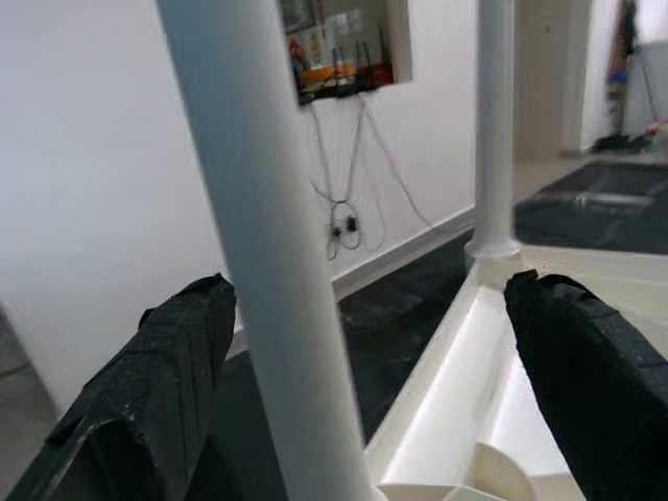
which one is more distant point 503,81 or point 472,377 Point 503,81.
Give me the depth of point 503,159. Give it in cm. Roughly 40.4 cm.
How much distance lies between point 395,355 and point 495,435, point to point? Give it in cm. Roughly 10.4 cm.
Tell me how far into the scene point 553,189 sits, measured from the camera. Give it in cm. Roughly 68.2 cm.
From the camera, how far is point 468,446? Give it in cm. Roughly 25.7 cm.
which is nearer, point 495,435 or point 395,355 Point 495,435.
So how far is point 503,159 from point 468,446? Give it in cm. Roughly 26.6 cm.
